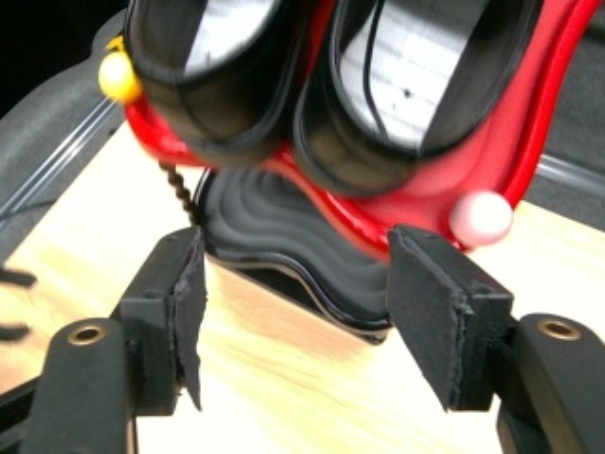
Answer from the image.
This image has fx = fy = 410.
How far back from the lens is pixel (337, 373)? No need to be exact. Tell me briefly.
Approximately 51 cm.
Of pixel (118, 209) and pixel (303, 394), which one is farther from the camera? Tell me briefly.
Farther: pixel (118, 209)
I need to know which of pixel (505, 313) and pixel (320, 381) is farther from the camera. Tell me briefly.
My answer is pixel (320, 381).
What depth would a depth sensor at the camera report for pixel (367, 352)? No need to be exact. Tell me briefly.
Roughly 52 cm.
Could you estimate how far pixel (97, 307) is from the camera? No need to be exact. Tell me briefly.
55 cm, roughly.
distance pixel (337, 373) and pixel (118, 209)
No need to be exact. Tell me briefly.
Approximately 40 cm.
Quick check: how far is pixel (367, 352) from pixel (505, 313)? No need to be exact. Tell me briefly.
Just about 48 cm.
